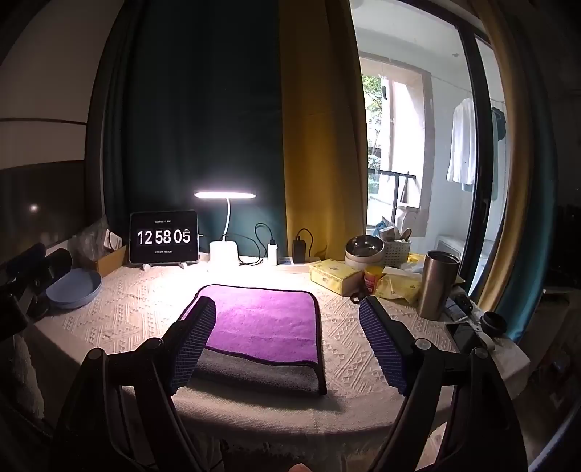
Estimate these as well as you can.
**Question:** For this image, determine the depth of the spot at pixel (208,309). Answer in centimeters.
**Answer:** Close to 10.0cm.

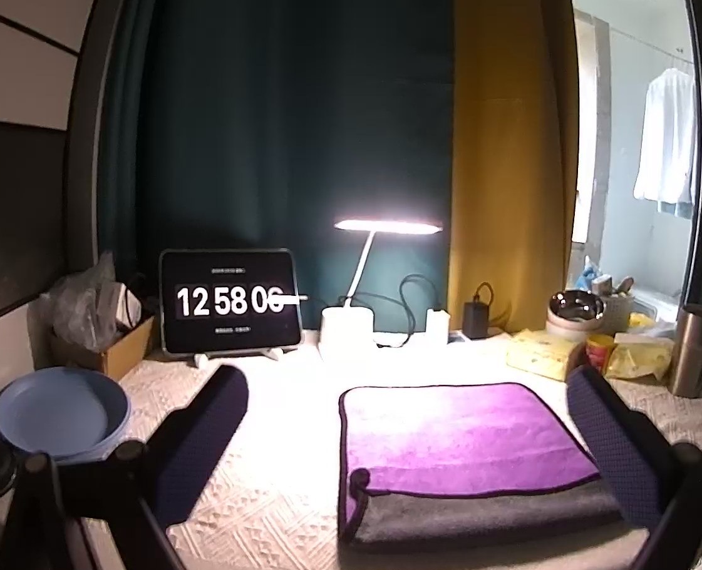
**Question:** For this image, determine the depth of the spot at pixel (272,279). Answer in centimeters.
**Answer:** Close to 67.8cm.

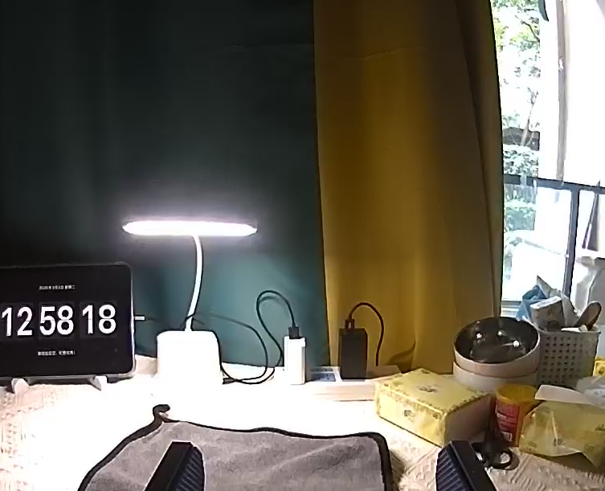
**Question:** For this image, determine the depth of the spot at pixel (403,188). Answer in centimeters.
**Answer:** Close to 67.5cm.

